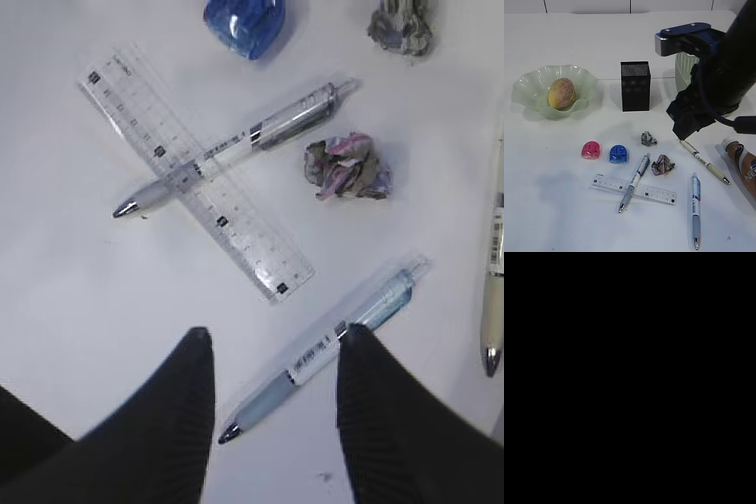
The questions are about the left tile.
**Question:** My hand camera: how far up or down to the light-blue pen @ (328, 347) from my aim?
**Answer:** 4 in down.

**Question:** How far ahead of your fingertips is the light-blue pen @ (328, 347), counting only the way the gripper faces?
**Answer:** 5 in.

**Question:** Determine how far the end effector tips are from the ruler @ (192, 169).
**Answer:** 7 in.

